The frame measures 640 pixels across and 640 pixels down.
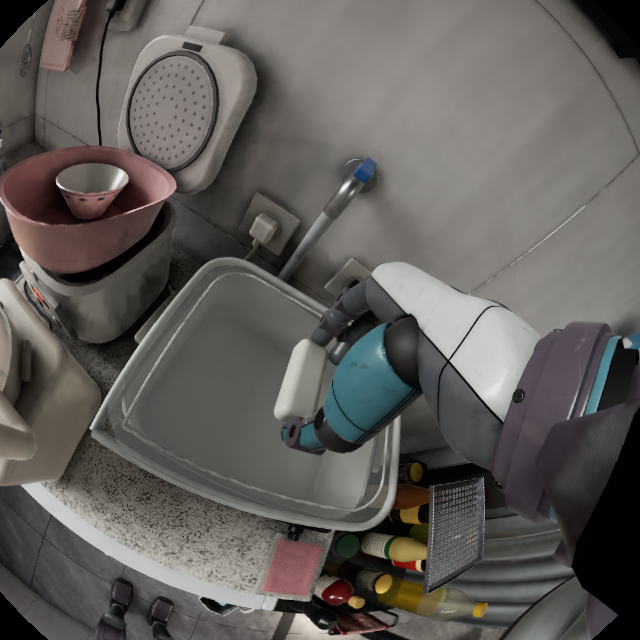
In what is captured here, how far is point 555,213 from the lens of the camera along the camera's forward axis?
0.717ft

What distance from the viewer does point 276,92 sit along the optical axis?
0.754 ft

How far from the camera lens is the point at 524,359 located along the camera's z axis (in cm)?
5.5

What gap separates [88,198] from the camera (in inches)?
7.57

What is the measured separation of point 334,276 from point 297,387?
0.255 meters

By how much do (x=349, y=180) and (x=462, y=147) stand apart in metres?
0.151

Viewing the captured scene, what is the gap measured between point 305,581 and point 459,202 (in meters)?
0.629

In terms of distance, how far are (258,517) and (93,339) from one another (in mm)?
372

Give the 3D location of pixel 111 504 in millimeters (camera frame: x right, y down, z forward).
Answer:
(-291, 257, 197)

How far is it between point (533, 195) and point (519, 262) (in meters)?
0.107

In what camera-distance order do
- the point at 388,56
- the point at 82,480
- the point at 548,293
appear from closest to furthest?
the point at 388,56, the point at 82,480, the point at 548,293

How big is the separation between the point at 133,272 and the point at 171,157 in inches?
6.92

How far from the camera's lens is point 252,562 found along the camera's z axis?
0.253m

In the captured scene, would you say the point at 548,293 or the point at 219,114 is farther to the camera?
the point at 548,293

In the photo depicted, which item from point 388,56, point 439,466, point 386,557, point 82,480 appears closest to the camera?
point 388,56

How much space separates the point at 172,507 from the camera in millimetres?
248

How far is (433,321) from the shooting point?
0.280 ft

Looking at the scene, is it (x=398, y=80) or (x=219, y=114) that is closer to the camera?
(x=398, y=80)

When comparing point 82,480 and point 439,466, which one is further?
point 439,466

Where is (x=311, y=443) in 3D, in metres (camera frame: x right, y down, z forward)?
(-0.005, 0.074, 0.139)

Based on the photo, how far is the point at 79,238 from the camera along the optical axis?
14.8cm

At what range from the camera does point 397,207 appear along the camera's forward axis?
1.009ft

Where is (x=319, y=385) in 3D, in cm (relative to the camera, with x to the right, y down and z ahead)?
(0.0, 5.6, 21.0)
